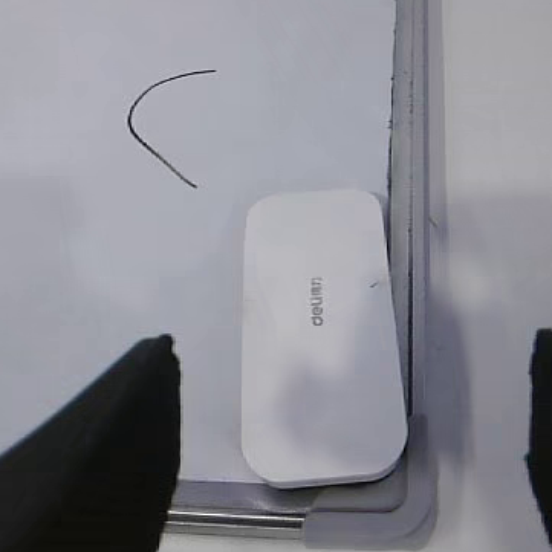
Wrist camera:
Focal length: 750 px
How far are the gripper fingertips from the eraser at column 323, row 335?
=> Roughly 182 mm.
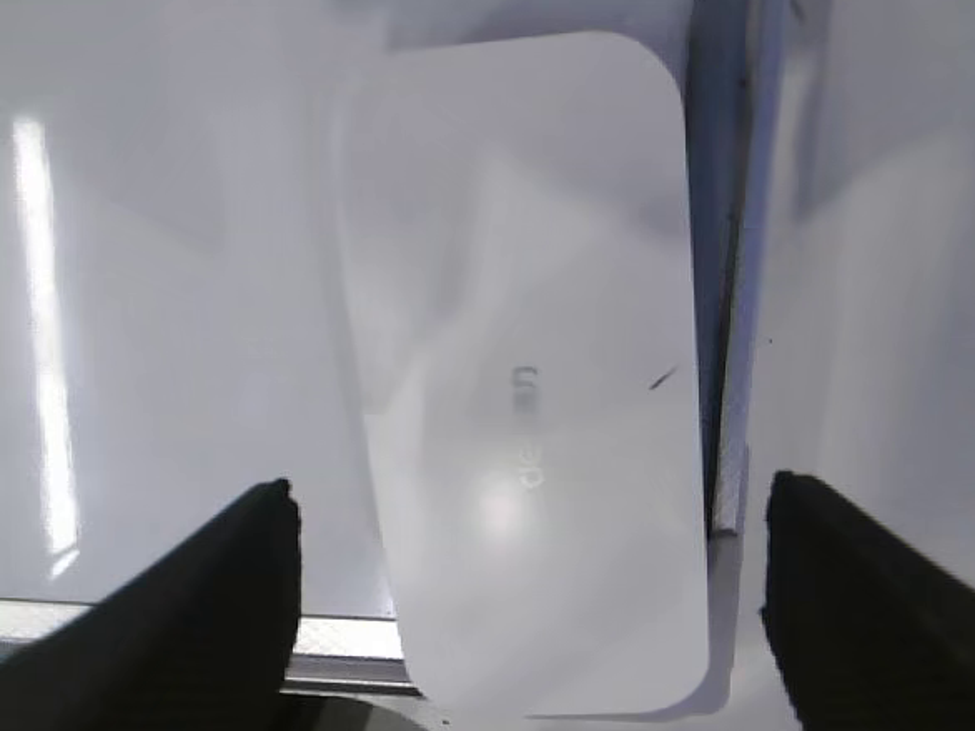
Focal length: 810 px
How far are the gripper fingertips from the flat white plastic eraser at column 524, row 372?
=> Roughly 41 mm.
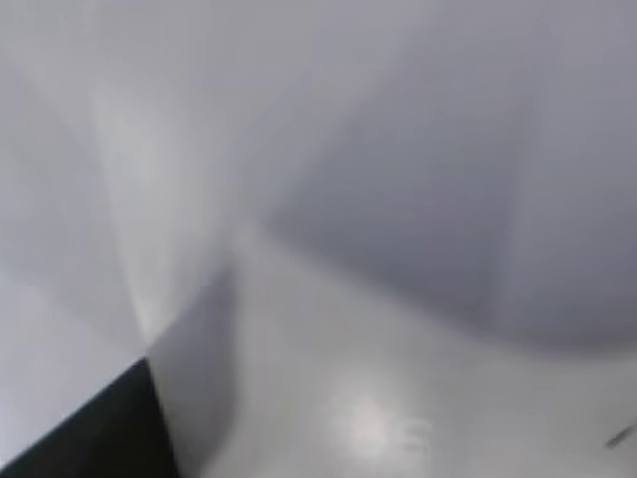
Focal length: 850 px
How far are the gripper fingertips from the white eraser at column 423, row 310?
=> Roughly 24 mm.
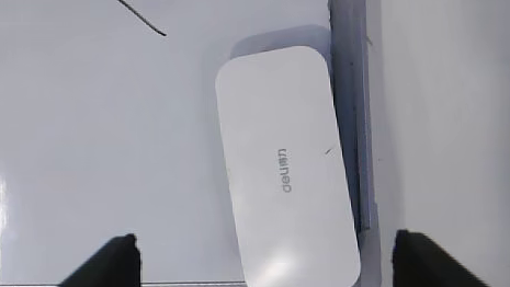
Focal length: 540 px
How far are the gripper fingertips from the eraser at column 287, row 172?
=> Roughly 163 mm.
